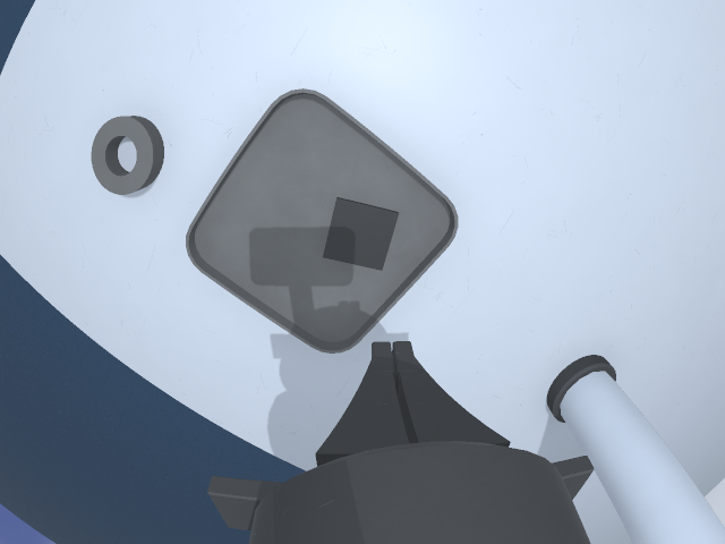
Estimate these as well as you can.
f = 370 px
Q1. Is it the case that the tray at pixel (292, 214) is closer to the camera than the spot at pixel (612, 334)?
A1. Yes.

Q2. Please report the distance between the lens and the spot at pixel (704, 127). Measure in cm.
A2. 25.0 centimeters.

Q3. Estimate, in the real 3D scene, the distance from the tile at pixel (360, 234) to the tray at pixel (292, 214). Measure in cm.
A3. 5.4 centimeters.

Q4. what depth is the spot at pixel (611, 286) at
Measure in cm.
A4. 31.6 centimeters.

